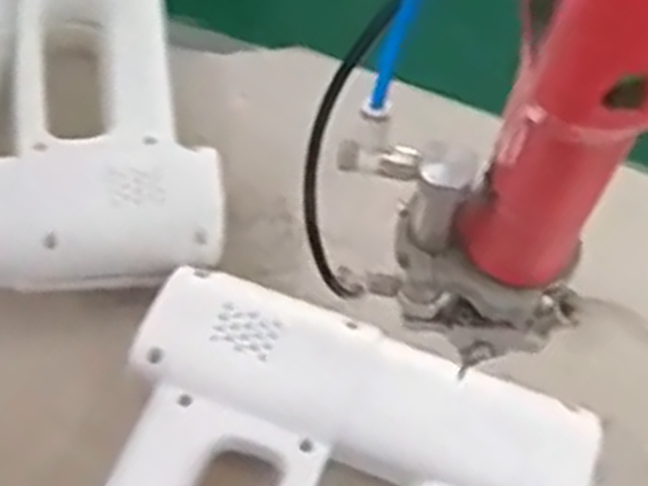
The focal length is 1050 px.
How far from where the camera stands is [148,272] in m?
0.515

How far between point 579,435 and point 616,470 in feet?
0.214

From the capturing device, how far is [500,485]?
483 millimetres

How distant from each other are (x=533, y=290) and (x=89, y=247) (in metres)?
0.241

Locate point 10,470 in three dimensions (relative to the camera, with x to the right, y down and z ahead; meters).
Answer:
(-0.156, 0.114, 0.512)

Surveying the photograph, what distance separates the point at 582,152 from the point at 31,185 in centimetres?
31.0

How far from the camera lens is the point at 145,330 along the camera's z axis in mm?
490

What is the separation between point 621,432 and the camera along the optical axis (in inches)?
22.03

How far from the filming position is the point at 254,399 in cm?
48.9

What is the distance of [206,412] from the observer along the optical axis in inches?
19.28

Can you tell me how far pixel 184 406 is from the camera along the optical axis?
0.489 metres

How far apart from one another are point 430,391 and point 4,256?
0.210 metres

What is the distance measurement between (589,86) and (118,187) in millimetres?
323

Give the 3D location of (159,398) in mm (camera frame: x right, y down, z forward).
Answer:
(-77, 73, 489)

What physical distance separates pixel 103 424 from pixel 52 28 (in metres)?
0.245

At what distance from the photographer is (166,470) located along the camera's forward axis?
1.591ft

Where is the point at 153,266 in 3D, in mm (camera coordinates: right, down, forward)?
(-85, 12, 515)

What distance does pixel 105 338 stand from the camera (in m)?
0.535
